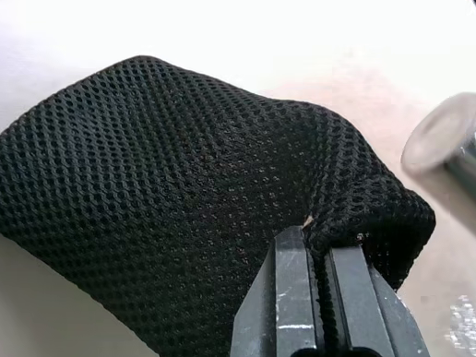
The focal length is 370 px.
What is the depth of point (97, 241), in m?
0.107
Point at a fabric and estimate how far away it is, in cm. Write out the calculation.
Position in the image: (182, 190)
Endpoints: (116, 316), (283, 100)
Span in pixels = √((283 - 116)² + (316 - 100)²) = 273 px
Physical span ≈ 8.2 cm
Distance from the camera = focal length × physical span / span in pixels = 370 × 8.2 / 273 = 11.1 cm
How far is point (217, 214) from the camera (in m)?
0.107
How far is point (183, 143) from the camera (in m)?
0.120
